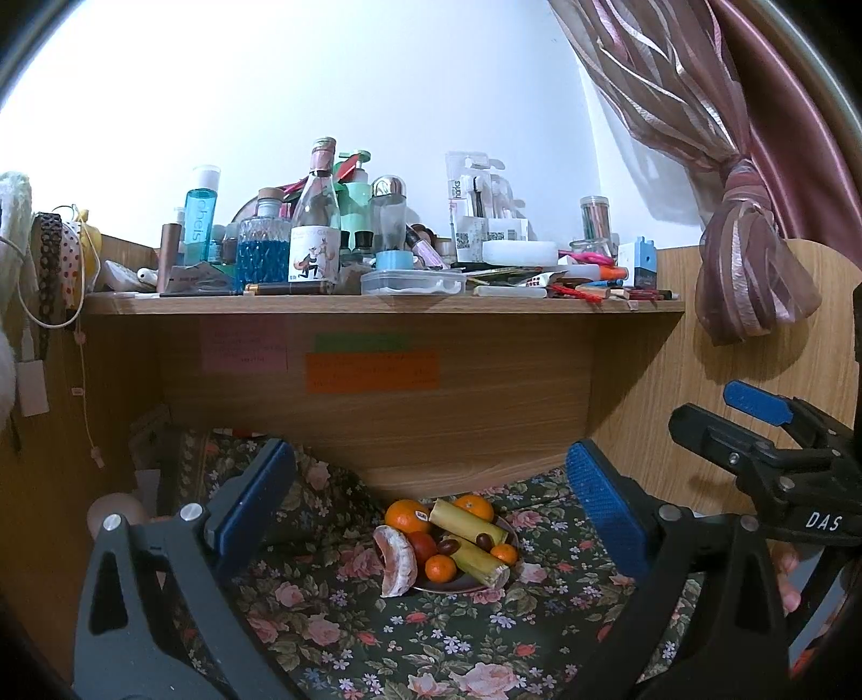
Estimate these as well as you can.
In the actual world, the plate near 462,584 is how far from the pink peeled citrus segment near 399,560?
Close to 3.1 inches.
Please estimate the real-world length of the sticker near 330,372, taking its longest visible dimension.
I make the sticker near 330,372 about 8.2 inches.
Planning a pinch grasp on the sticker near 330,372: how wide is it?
Around 2.4 inches, I'd say.
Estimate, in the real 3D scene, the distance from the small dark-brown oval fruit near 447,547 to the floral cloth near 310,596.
Around 7.1 inches.
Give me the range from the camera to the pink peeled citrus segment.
12.4 inches.
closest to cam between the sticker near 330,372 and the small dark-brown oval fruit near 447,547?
The small dark-brown oval fruit, I think.
